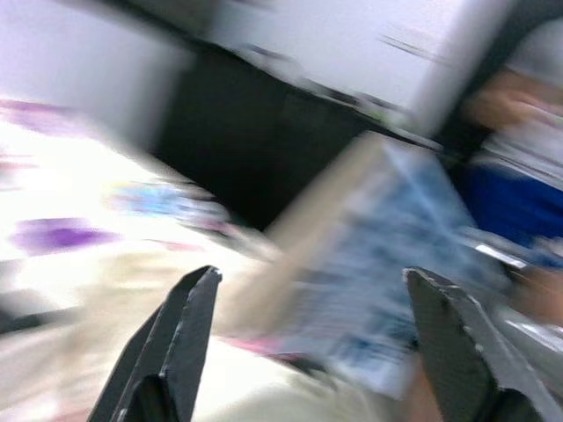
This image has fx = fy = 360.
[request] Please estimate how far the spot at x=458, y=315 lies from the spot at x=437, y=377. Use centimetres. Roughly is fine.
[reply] That's roughly 2 cm.
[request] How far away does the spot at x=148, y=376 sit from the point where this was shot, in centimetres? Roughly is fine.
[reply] About 7 cm.
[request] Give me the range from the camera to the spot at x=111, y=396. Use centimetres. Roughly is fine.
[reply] That's 6 cm.
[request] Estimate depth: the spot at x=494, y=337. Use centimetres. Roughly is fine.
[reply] Approximately 7 cm.
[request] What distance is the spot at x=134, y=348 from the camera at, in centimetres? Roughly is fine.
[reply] That's 7 cm.
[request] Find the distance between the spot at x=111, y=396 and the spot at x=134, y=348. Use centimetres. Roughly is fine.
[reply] Just about 1 cm.
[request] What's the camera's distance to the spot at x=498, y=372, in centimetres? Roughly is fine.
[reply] 7 cm or so.
